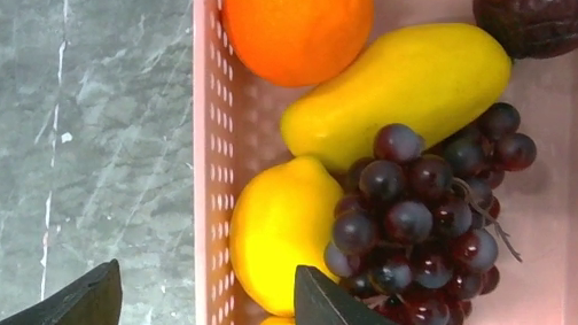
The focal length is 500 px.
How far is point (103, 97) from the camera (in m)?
0.325
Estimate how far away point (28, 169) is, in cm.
33.5
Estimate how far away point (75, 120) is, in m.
0.329
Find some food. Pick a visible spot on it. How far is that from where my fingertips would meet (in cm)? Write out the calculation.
Where the fingertips would meet: at (207, 275), depth ≈ 14.9 cm
Food: at (297, 14), depth ≈ 22.5 cm
Ahead = object depth − fingertip depth = 22.5 − 14.9 = 7.6 cm
Right of the fingertips ≈ 3.8 cm
Down from the fingertips ≈ -10.8 cm
Total distance = √(ahead² + right² + down²) = √(7.6² + 3.8² + (-10.8)²) = 13.7 cm
